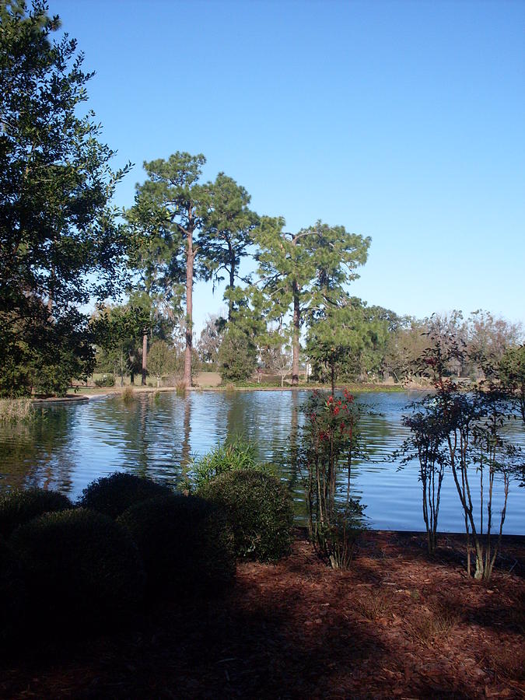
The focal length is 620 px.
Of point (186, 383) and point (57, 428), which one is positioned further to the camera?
point (186, 383)

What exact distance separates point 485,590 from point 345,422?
1.92 metres

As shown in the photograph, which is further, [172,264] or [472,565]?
[172,264]

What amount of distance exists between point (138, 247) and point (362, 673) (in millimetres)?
5227

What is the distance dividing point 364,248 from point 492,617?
178ft

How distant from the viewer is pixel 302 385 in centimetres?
5200

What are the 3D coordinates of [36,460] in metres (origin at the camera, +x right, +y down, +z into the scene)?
(-4.87, 2.39, 13.36)

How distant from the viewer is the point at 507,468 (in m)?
5.38

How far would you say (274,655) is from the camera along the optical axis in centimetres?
367

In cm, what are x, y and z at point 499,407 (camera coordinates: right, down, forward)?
(209, 50, 546)

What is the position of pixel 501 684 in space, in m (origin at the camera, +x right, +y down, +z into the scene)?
(1.29, 1.81, 3.36)

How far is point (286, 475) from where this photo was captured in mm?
11828

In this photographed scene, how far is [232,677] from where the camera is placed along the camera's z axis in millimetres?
3381

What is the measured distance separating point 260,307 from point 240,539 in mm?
45940

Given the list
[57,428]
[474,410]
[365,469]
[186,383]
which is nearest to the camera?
[474,410]

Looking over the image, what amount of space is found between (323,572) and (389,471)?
8166mm

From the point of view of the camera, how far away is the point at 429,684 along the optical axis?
3.35 m

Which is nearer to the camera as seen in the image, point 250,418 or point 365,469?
point 365,469

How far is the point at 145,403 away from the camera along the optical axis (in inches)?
1264

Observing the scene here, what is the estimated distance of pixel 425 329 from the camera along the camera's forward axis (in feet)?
249

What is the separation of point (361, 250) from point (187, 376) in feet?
65.6

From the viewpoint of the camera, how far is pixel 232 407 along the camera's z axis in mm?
30672

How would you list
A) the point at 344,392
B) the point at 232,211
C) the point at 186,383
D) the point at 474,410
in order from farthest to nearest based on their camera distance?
the point at 232,211 → the point at 186,383 → the point at 344,392 → the point at 474,410
